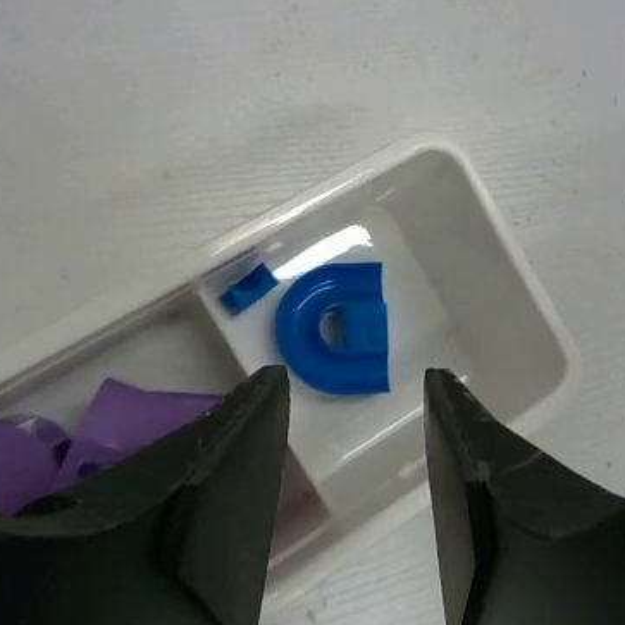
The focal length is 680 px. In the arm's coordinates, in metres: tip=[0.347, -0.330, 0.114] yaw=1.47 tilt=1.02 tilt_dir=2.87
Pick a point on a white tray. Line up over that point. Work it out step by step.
White tray: at (469, 309)
Going straight down, the gripper lands at: (308, 383)
Gap right in the image ≈ 0.060 m
Gap up in the image ≈ 0.027 m
Image right, in the arm's axes = (cos(yaw), sin(yaw)) = (cos(1.47), sin(1.47)) = (0.101, 0.995)
Image up, in the arm's axes = (-sin(yaw), cos(yaw)) = (-0.995, 0.101)
Move = gap right × image right + gap up × image up = 0.060 × (0.101, 0.995) + 0.027 × (-0.995, 0.101) = (-0.021, 0.062) m
Goal = tip + move = (0.347, -0.330) + (-0.021, 0.062) = (0.326, -0.268) m
Length of the move = √((-0.021)² + 0.062²) = 0.065 m
Lined up to begin with (within 0.02 m)? 0.065 ≥ 0.02, so no
